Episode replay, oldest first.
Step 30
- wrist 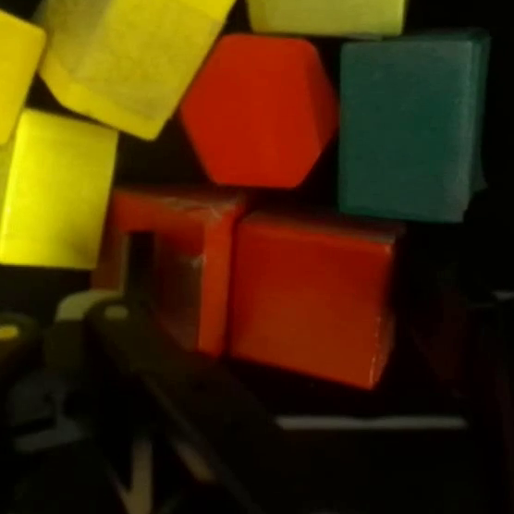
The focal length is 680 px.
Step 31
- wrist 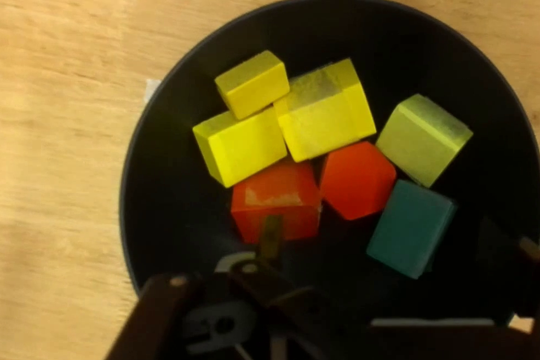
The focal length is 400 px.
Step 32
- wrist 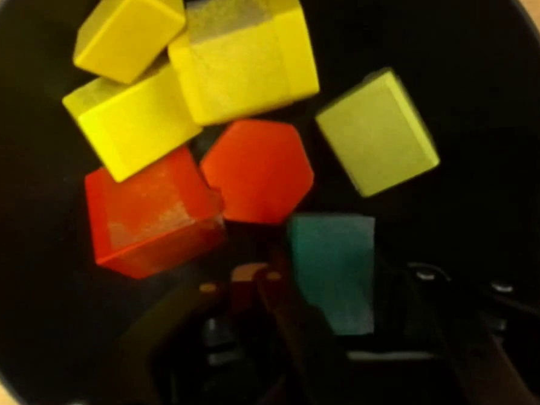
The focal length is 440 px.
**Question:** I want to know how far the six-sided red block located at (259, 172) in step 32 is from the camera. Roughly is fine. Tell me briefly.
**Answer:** I'd say 14 cm.

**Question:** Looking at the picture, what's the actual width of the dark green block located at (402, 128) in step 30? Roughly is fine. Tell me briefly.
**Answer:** roughly 3 cm

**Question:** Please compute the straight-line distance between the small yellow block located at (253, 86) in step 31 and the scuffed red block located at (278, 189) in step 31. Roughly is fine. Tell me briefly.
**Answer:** approx 5 cm

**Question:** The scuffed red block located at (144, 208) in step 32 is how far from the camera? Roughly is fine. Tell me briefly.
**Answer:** Somewhere near 14 cm.

